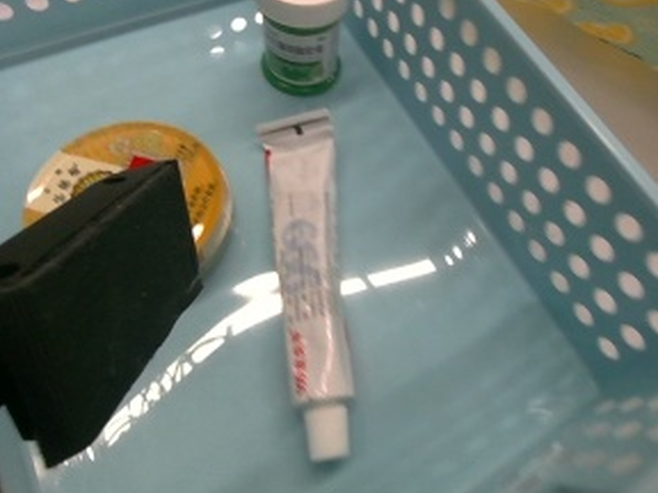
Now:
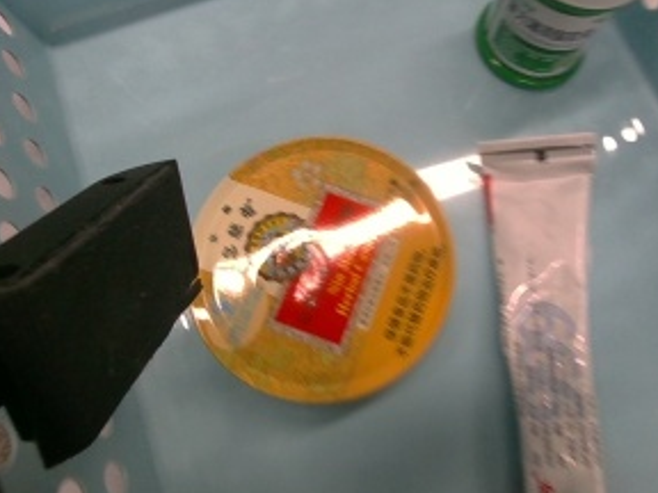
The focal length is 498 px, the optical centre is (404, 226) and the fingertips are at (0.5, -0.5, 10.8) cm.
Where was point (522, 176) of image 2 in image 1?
[289, 147]
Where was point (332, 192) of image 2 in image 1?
[137, 155]
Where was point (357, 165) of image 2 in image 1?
[155, 137]
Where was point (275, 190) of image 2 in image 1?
[95, 157]
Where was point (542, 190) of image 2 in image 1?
[301, 153]
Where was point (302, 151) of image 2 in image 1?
[116, 132]
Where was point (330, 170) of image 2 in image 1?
[136, 142]
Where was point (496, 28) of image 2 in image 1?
[268, 54]
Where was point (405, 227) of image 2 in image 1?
[189, 172]
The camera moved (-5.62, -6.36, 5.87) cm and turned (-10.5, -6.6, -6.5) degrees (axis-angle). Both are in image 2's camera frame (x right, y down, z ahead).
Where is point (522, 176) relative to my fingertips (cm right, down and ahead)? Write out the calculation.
Same point in image 1: (289, 147)
Lens distortion: small
Corrected for the turn = (289, 147) rotated by (10.5, 6.6, 6.5) degrees = (359, 42)
Parallax in x = 359 - 522 = -163 px
Pixels from centre = 359 - 404 = -45 px
Depth = (focal length * move right - pixels from centre * move ahead) / parallax = (498 * (-5.62) - (-45) * 5.87) / (-163) = (-2798.76 - (-264.15)) / (-163) = -2534.61 / (-163) = 15.5 cm
Right of the camera = (x - centre x) * depth / focal length = (522 - 404) * 15.5 / 498 = 3.7 cm
Down from the camera = (y - centre y) * depth / focal length = (176 - 226) * 15.5 / 498 = -1.6 cm
From the fingertips = (right, down, depth) - fingertips = (3.7, -1.6, 15.5) - (0.5, -0.5, 10.8) = (3.2, -1.1, 4.7) cm
Between the fingers? no
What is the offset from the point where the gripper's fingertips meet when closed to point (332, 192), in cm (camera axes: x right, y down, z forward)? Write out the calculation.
Same point in image 1: (137, 155)
Lens distortion: small
Corrected for the turn = (137, 155) rotated by (10.5, 6.6, 6.5) degrees = (211, 38)
Parallax in y = 38 - 192 = -154 px
Pixels from centre = 38 - 226 = -188 px
Depth = (focal length * move down - pixels from centre * move ahead) / parallax = (498 * (-6.36) - (-188) * 5.87) / (-154) = (-3167.28 - (-1103.56)) / (-154) = -2063.72 / (-154) = 13.4 cm
Right of the camera = (x - centre x) * depth / focal length = (332 - 404) * 13.4 / 498 = -1.9 cm
Down from the camera = (y - centre y) * depth / focal length = (192 - 226) * 13.4 / 498 = -0.9 cm
From the fingertips = (right, down, depth) - fingertips = (-1.9, -0.9, 13.4) - (0.5, -0.5, 10.8) = (-2.4, -0.4, 2.6) cm
Between the fingers? no
